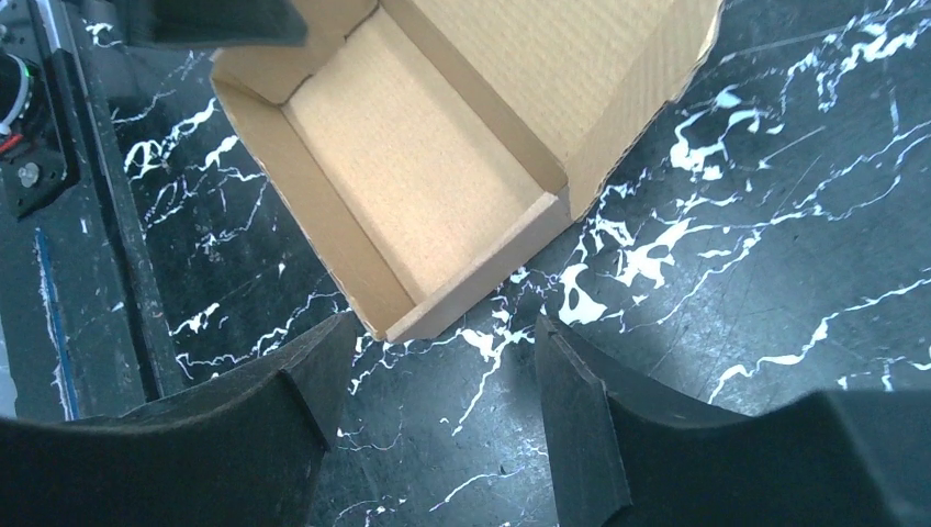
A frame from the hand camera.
Query: Forward gap along the approach axis between gripper tips and the brown corrugated cardboard box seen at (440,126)?
[A] 6 inches [B] 4 inches [C] 2 inches
Result: [A]
